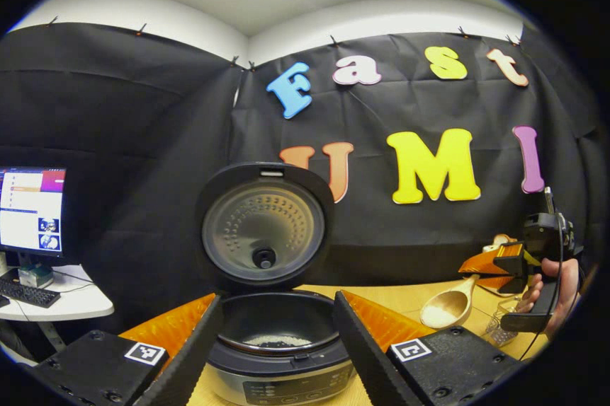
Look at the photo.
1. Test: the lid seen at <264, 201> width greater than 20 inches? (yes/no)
no
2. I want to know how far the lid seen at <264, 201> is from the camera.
The lid seen at <264, 201> lies at roughly 12.4 inches from the camera.
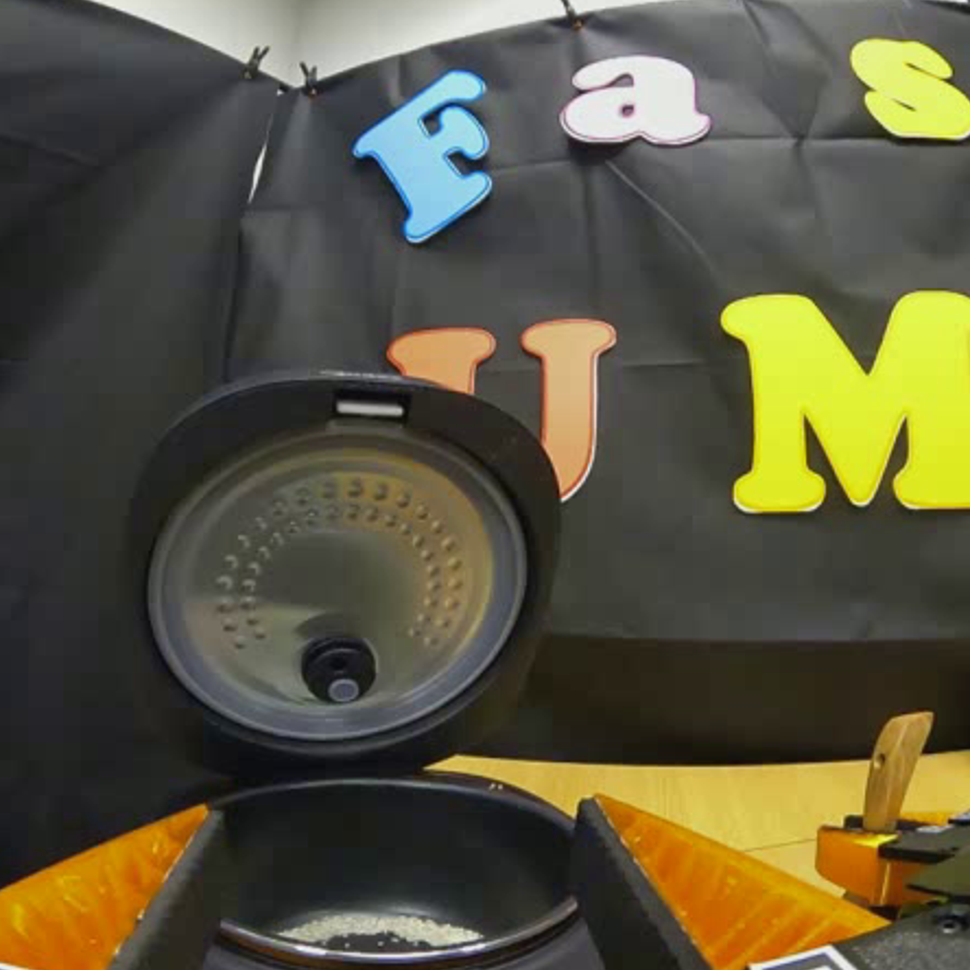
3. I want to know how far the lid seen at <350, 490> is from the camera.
The lid seen at <350, 490> lies at roughly 12.3 inches from the camera.
